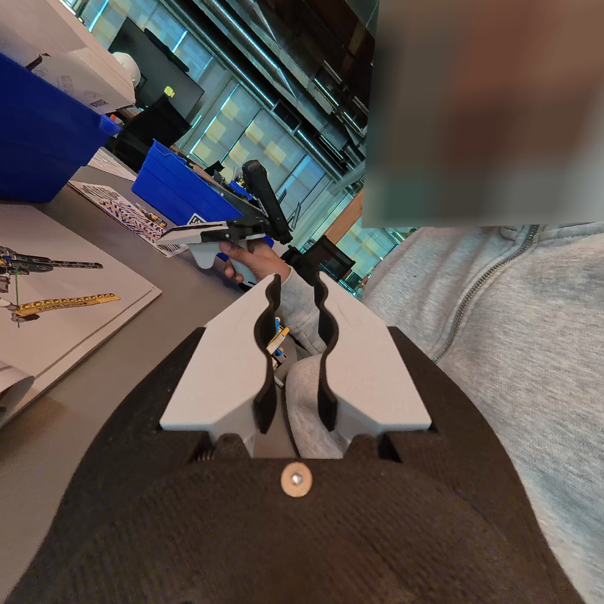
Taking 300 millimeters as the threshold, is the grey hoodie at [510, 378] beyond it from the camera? No.
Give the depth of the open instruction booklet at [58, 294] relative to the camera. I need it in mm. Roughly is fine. 171 millimeters.
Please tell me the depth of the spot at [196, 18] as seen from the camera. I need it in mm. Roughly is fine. 4836 millimeters.
